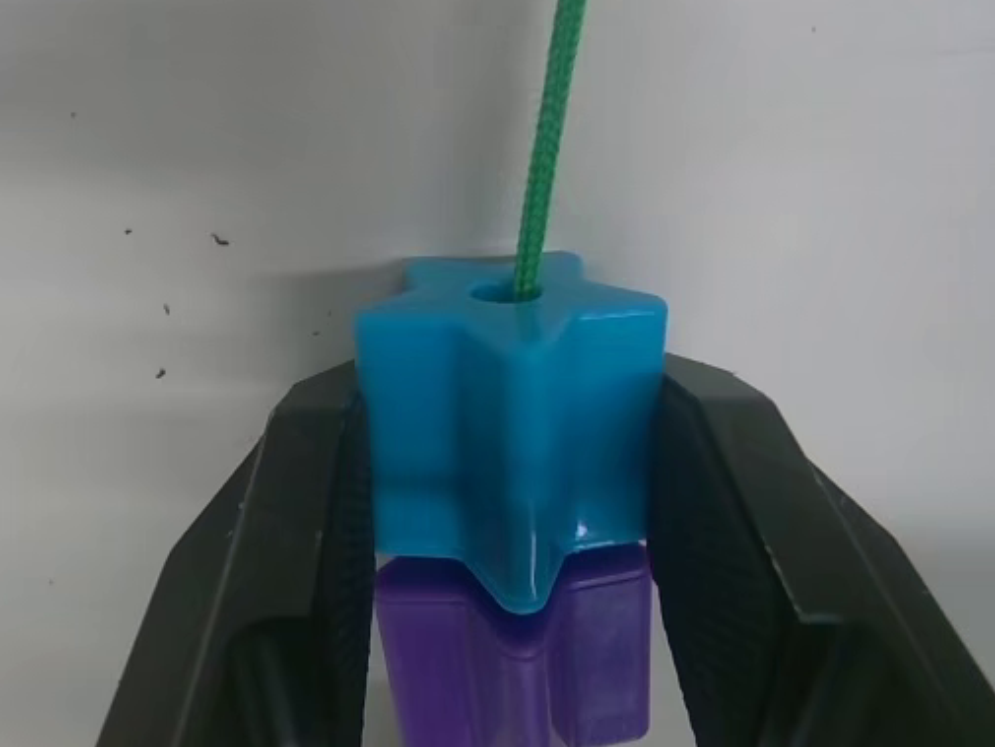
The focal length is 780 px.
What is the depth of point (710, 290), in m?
0.103
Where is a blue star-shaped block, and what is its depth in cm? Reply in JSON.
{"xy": [509, 412], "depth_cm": 7.6}
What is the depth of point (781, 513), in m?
0.064
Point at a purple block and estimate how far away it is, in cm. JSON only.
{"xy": [517, 663], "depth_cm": 9.0}
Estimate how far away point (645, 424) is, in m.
0.085
